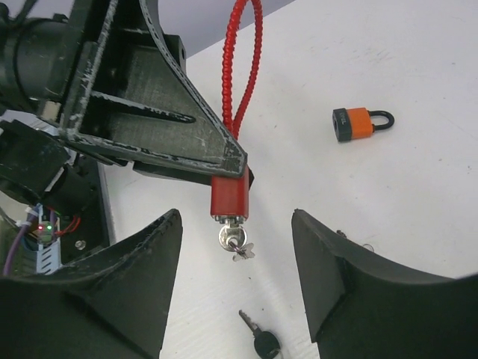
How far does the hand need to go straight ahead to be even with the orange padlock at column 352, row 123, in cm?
Roughly 20.4cm ahead of the tips.
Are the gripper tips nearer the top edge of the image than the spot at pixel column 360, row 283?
Yes.
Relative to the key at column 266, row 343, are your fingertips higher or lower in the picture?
The fingertips are higher in the picture.
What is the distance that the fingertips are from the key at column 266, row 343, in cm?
Around 18.1cm, I'd say.
